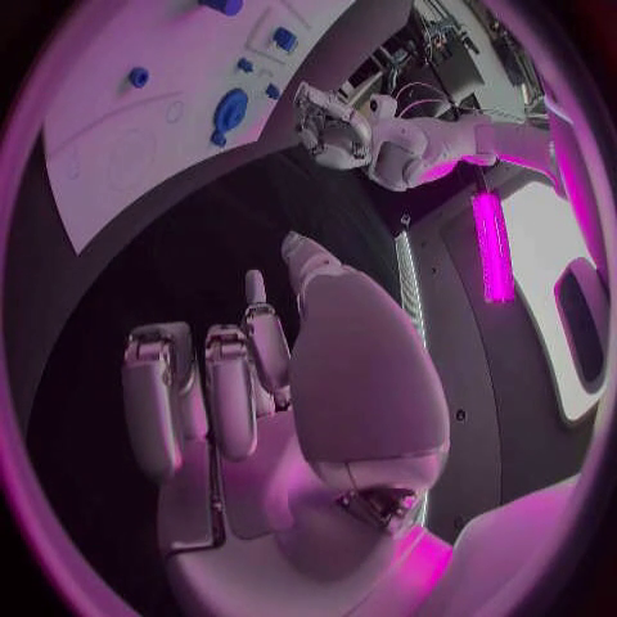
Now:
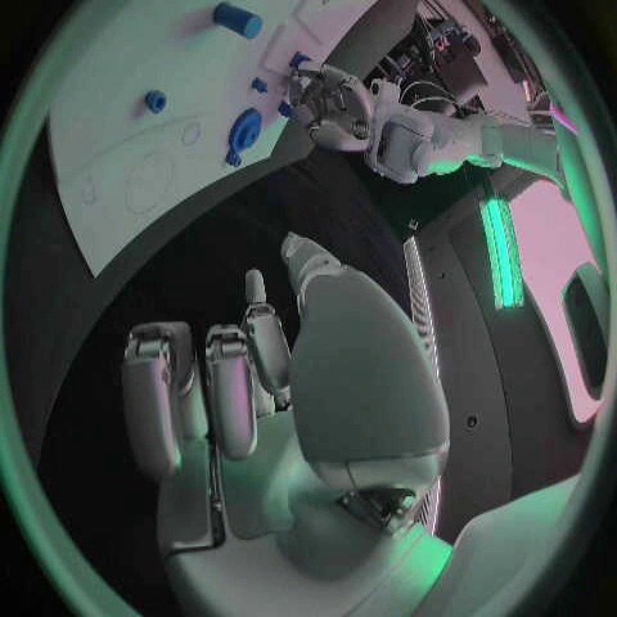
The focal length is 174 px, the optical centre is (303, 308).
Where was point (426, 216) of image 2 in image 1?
[418, 211]
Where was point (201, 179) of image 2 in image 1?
[185, 158]
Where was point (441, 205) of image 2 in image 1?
[434, 201]
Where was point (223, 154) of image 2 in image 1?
[207, 134]
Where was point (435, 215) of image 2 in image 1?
[427, 211]
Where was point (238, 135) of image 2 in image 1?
[223, 115]
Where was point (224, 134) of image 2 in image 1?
[208, 113]
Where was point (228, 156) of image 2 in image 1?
[213, 136]
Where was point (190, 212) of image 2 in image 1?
[175, 193]
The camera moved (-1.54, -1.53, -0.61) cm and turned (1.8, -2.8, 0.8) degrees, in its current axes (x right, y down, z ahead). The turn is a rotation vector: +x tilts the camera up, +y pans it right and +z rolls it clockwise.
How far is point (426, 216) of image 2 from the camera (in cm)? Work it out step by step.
Match in image 1: (418, 211)
Lens distortion: too large to triangulate
Depth by eye ≈ 229.0 cm
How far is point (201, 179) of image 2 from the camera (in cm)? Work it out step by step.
Match in image 1: (185, 158)
Lens distortion: too large to triangulate
Depth by eye ≈ 20.4 cm
